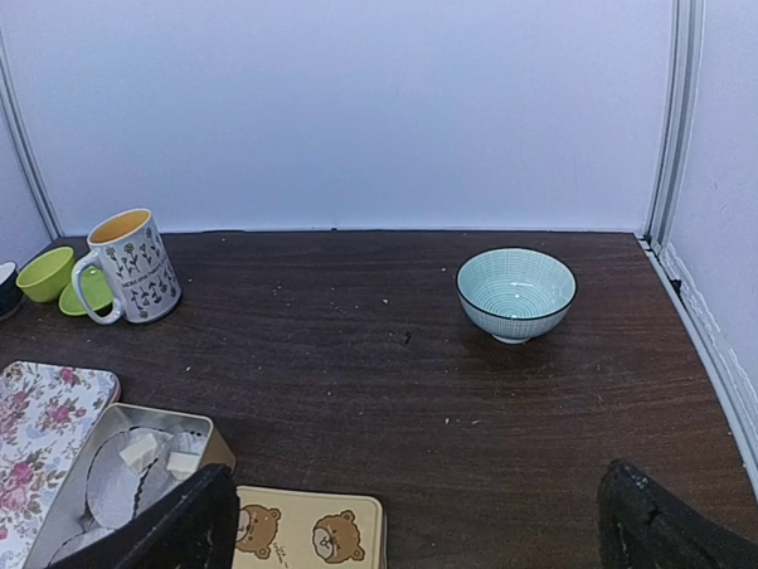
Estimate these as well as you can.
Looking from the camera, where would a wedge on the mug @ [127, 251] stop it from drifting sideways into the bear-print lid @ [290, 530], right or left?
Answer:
right
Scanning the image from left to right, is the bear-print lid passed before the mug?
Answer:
no
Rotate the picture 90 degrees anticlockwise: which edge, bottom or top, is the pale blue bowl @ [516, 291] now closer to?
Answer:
top
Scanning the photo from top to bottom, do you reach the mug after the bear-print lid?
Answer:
no
